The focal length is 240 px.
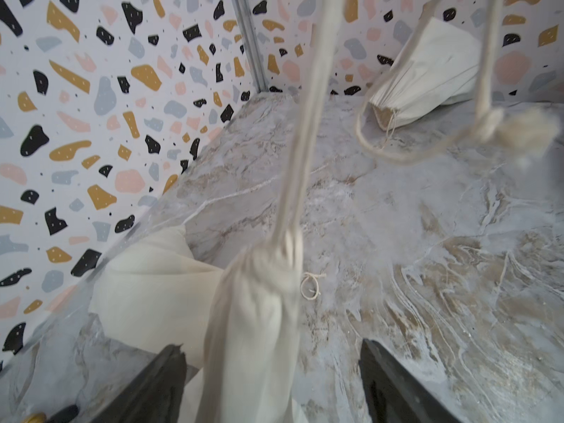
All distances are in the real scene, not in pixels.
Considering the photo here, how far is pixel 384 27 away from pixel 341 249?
489 millimetres

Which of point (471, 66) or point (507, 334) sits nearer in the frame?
point (507, 334)

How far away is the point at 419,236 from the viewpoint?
357 millimetres

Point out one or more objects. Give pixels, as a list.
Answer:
- cord (299, 146)

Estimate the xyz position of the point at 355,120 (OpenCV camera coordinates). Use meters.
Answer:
(0.164, -0.190, 0.547)

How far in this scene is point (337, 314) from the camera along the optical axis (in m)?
0.314

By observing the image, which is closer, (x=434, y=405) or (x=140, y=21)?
(x=434, y=405)

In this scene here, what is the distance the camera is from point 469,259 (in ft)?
1.064

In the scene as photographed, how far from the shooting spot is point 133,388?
0.217 feet

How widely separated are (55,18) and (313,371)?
0.593 meters

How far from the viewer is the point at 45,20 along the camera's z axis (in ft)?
1.126

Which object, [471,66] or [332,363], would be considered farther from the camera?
[471,66]

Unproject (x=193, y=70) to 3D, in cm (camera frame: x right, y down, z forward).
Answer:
(-21.2, -31.4, 56.8)

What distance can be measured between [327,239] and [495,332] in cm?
21.8

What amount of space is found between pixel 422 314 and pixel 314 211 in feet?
0.686

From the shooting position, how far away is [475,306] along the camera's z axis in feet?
0.952

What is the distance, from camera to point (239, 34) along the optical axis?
66.5cm

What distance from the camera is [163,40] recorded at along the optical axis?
494 mm
